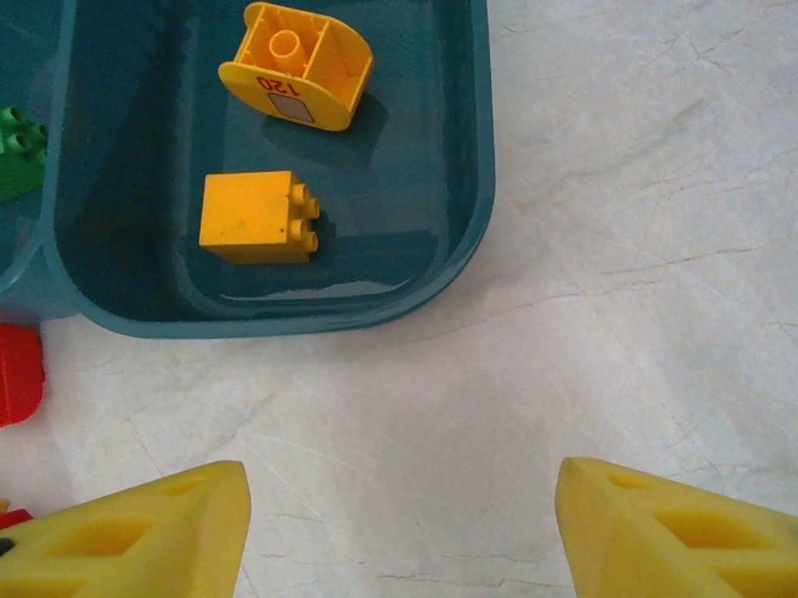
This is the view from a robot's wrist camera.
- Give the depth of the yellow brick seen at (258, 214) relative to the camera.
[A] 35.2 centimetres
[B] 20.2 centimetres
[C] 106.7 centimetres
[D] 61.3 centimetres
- B
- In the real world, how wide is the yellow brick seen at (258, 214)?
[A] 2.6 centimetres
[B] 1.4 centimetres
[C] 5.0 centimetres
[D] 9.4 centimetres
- C
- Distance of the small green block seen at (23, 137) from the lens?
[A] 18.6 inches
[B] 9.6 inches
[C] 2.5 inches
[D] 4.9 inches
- B
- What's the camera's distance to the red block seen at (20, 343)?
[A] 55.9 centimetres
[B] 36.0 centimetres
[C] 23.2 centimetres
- C
